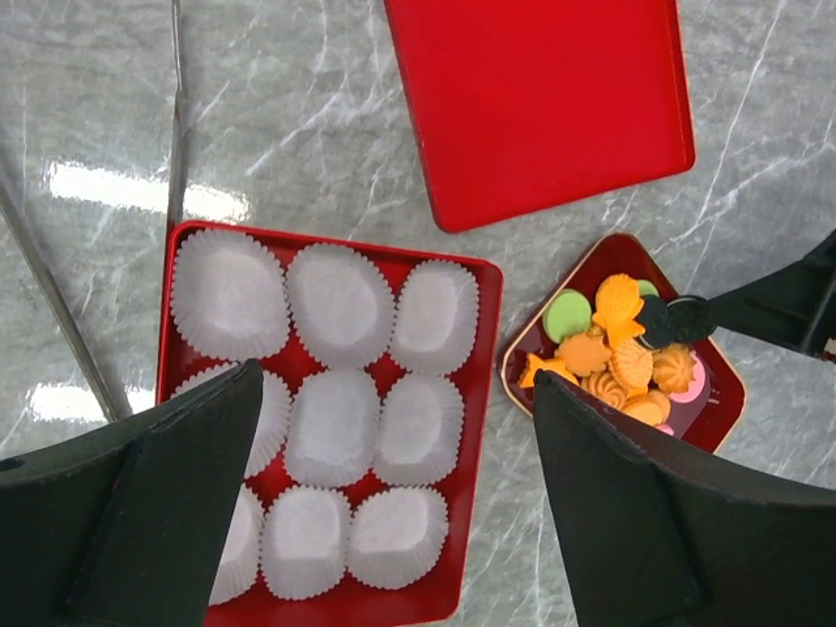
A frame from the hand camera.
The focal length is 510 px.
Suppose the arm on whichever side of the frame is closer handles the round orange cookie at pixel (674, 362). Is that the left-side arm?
No
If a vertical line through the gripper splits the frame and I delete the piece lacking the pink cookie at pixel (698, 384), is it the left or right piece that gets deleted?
Left
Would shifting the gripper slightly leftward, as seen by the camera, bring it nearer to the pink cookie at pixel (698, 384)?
No
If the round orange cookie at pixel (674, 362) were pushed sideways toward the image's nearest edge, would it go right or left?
Right
